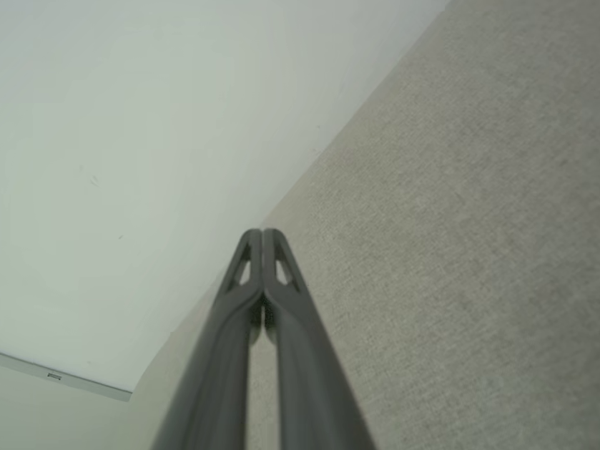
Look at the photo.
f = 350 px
What is the depth value of point (171, 73) (centimeters)?
=> 52.2
What is the depth value of point (266, 70) (centimeters)?
=> 53.5
Could you estimate how far point (445, 72) is from the camera (centimeters)?
=> 29.1
